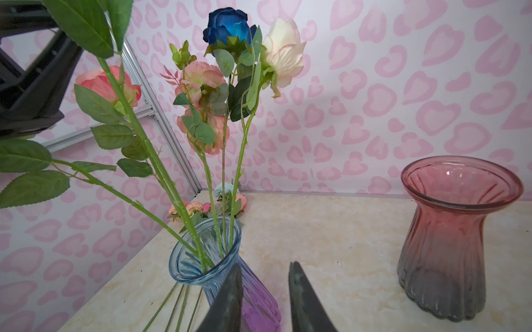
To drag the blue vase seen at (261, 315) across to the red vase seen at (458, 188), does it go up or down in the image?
Up.

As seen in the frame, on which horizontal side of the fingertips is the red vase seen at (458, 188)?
Right.

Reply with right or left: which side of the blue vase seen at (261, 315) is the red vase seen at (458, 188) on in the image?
Right.

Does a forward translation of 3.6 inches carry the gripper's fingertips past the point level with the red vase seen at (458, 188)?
No.

